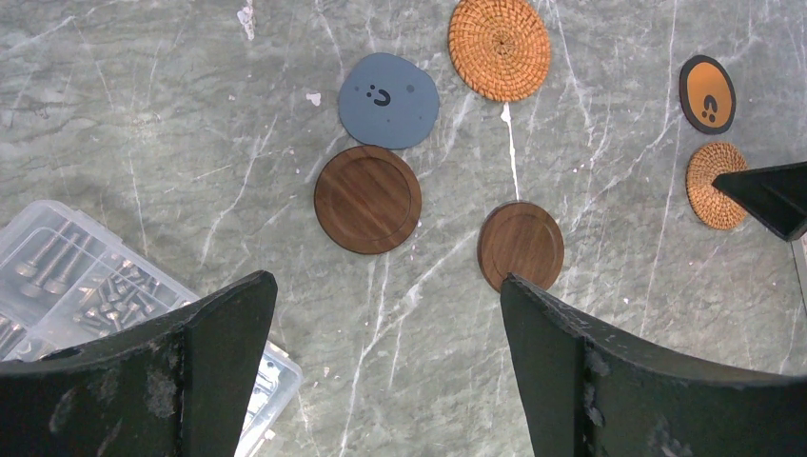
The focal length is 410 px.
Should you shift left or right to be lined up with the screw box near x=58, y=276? left
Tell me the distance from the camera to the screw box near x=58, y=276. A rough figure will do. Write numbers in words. two hundred seventy-three millimetres
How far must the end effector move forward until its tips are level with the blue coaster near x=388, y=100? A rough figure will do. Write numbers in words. two hundred twenty-nine millimetres
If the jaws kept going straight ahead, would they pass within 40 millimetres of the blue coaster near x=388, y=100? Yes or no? no
